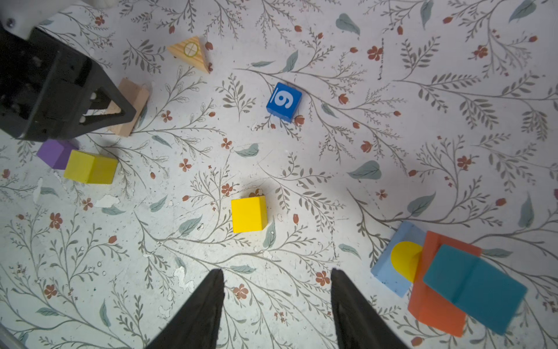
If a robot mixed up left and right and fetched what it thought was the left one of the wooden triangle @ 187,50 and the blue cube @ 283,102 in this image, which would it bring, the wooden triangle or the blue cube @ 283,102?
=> The blue cube.
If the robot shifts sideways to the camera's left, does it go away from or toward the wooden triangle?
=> Toward.
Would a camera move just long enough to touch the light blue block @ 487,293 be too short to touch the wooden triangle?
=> Yes.
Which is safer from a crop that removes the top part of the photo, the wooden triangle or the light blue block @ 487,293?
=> The light blue block.
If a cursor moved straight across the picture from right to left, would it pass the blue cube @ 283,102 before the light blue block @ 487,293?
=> No.
